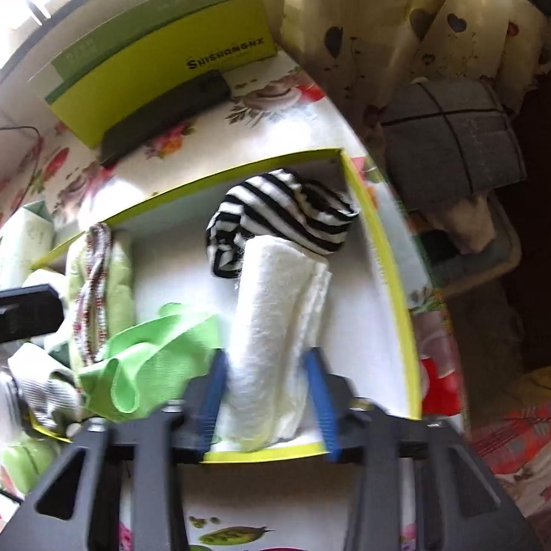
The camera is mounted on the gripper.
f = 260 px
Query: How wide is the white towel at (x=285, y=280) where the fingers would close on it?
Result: roughly 0.034 m
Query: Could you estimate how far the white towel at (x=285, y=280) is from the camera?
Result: Estimated at 0.120 m.
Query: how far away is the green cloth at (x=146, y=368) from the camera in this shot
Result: It's 0.124 m away.
